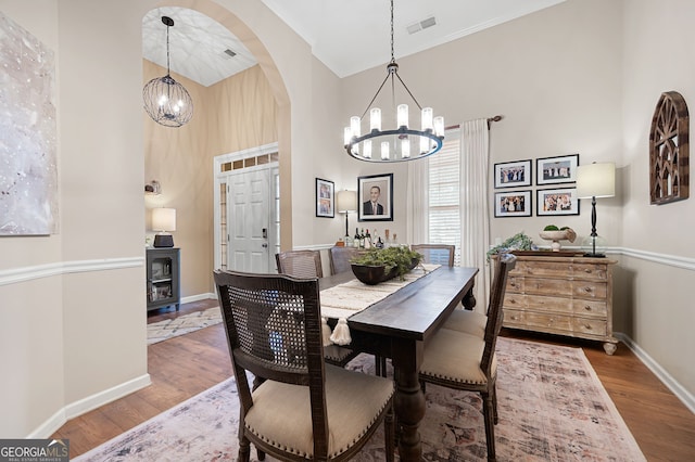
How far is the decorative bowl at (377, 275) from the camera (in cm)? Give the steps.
Endpoints: (351, 269), (397, 273)
Physical size ~ 29.6 cm
Size in the image = sqrt((397 - 351)**2 + (273 - 269)**2) = 46 px
Focal length ~ 280 px
Distance = focal length * physical size / size in the image = 280 * 29.6 / 46 = 180.2 cm
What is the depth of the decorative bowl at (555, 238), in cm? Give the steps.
Endpoints: (540, 237), (576, 234)
Physical size ~ 37.2 cm
Size in the image = sqrt((576 - 540)**2 + (237 - 234)**2) = 36 px
Distance = focal length * physical size / size in the image = 280 * 37.2 / 36 = 289.3 cm
